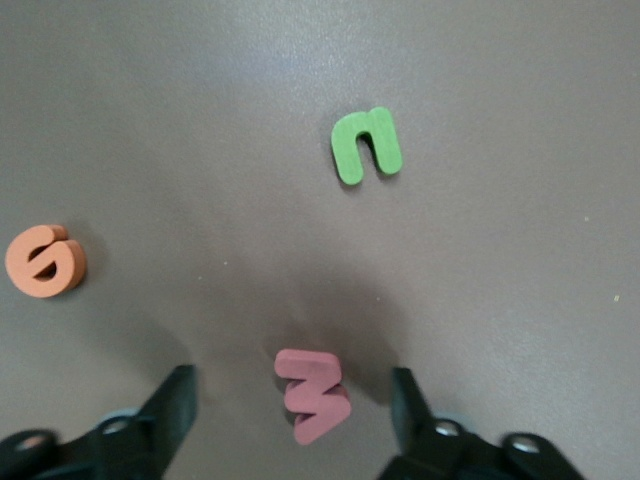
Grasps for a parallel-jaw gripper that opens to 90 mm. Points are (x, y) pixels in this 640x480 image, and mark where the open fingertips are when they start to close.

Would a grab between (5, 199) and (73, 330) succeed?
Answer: Yes

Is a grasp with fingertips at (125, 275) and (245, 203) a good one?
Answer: No

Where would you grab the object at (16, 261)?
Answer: [[35, 196], [65, 321]]

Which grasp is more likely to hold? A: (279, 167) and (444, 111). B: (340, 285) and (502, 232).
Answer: A

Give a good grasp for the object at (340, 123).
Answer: [[304, 162], [423, 133]]

